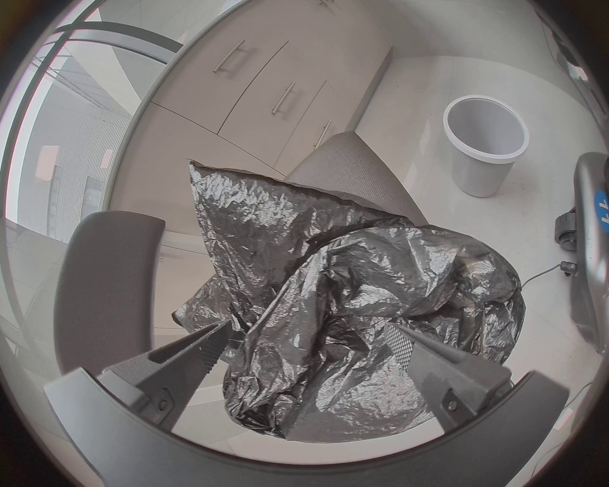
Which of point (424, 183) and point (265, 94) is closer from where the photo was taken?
point (265, 94)

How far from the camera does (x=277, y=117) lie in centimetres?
47.6

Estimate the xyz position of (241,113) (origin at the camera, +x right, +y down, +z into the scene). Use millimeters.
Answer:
(-190, -400, 404)

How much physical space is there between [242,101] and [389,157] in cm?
61.2

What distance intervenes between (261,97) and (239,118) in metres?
0.107

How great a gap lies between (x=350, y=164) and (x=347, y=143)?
0.143ft

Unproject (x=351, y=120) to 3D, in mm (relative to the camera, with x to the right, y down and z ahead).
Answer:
(254, -661, 732)

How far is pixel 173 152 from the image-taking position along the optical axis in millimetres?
341

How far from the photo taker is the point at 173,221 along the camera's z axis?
416 millimetres

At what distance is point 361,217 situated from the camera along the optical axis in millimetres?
129

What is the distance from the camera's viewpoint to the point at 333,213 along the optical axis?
0.440 feet

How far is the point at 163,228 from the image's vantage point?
0.296 meters

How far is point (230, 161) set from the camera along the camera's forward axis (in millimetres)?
457

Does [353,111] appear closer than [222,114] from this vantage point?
No

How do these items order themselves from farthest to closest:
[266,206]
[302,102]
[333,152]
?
[302,102] > [333,152] > [266,206]

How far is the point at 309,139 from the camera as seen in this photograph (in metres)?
0.591

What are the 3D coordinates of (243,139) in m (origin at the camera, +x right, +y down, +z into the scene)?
(-0.190, -0.332, 0.447)

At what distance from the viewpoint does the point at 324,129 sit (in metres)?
0.610

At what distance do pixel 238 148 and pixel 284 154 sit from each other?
173 mm

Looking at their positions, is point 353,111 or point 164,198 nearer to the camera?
point 164,198

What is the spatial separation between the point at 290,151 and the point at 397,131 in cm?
52.2

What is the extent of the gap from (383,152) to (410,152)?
4.86 inches

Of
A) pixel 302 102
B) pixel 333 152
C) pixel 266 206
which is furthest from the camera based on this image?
pixel 302 102
